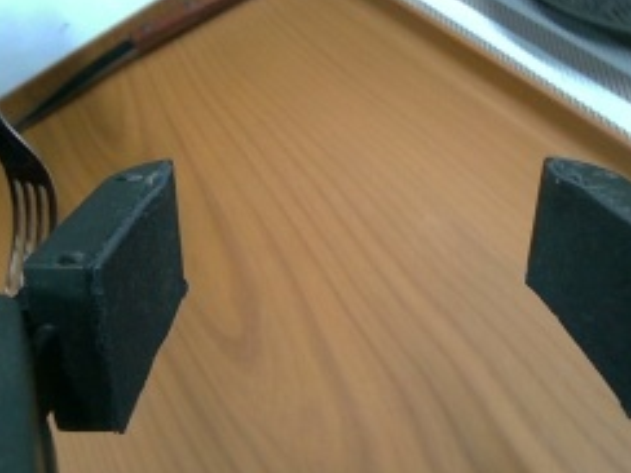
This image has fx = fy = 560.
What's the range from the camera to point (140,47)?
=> About 29.6 centimeters.
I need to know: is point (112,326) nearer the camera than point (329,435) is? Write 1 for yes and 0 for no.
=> 1
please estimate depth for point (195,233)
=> About 22.6 centimeters.
